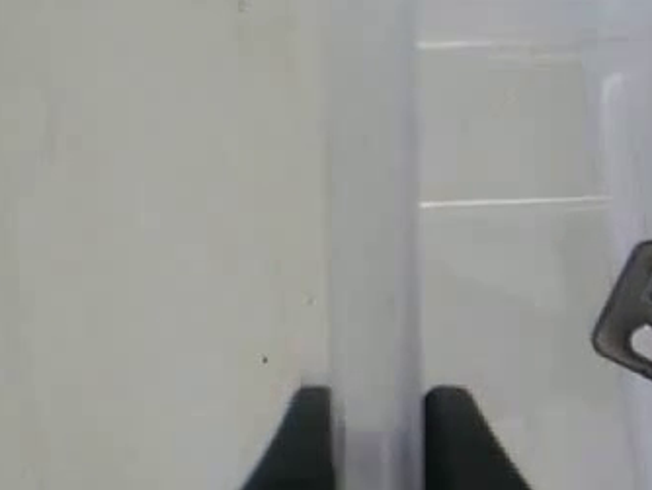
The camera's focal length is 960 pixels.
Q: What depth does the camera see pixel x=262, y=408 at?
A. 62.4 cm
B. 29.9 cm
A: B
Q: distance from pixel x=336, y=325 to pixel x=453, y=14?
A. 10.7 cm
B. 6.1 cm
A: A
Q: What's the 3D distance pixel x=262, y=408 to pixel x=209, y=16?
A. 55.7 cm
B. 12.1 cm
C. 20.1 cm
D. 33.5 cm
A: B
